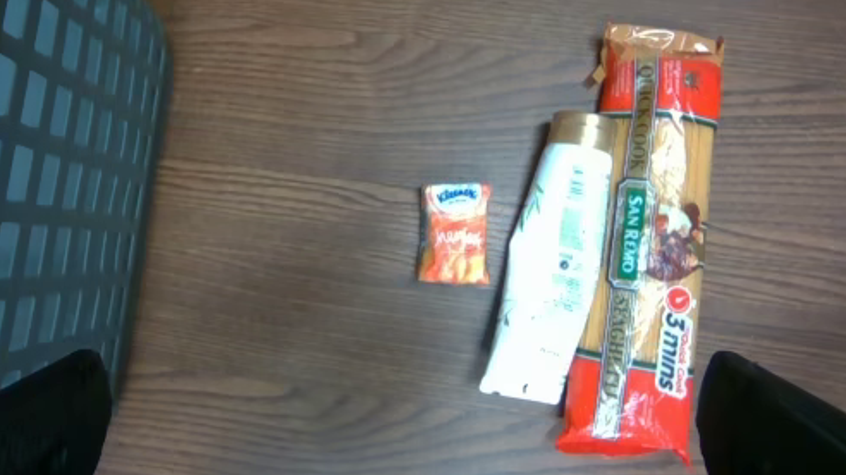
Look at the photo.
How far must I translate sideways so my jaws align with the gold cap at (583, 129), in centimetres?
13.5 cm to the right
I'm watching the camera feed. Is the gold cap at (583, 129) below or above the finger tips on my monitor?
above
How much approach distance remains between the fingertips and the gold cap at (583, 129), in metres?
0.309 m
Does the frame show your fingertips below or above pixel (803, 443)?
above
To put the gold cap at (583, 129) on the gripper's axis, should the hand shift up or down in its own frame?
down
